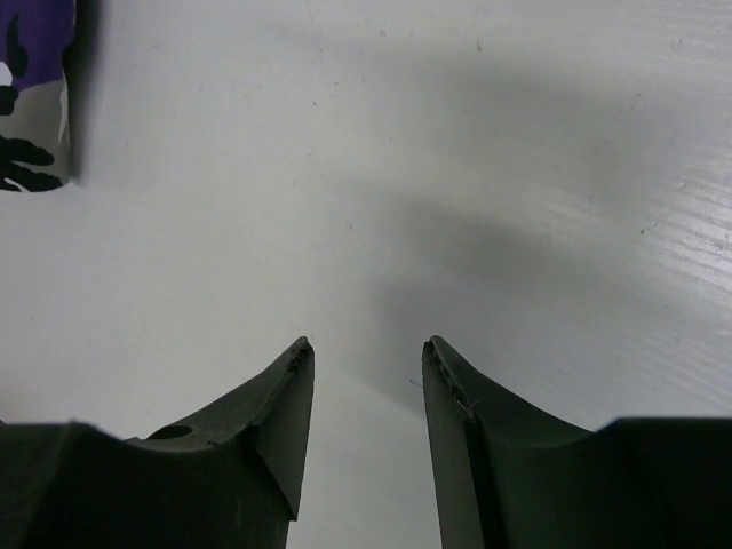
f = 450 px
Measure how far the trousers located at (29, 93) is from the gripper's fingertips.
1. 12.7 cm
2. 6.0 cm
3. 27.2 cm
3

